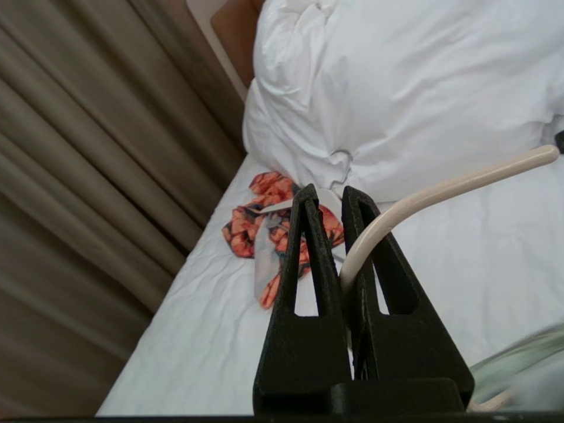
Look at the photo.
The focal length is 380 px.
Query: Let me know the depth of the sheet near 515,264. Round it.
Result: 0.6 metres
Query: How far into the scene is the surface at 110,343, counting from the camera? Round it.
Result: 1.6 metres
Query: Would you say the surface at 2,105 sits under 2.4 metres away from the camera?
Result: yes
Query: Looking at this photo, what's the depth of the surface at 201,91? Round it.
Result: 2.0 metres
